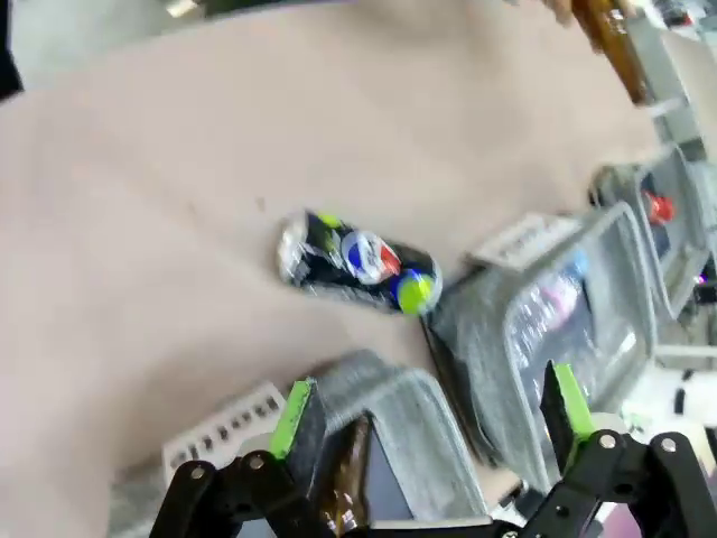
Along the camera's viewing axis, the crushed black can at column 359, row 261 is 32 centimeters out.
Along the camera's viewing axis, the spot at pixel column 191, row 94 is 31 centimeters out.
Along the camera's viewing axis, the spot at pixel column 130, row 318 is 29 centimeters out.
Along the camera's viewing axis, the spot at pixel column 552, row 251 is 35 centimeters out.
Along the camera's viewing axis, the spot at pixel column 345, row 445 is 31 centimeters out.
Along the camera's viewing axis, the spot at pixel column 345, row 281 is 32 centimeters out.
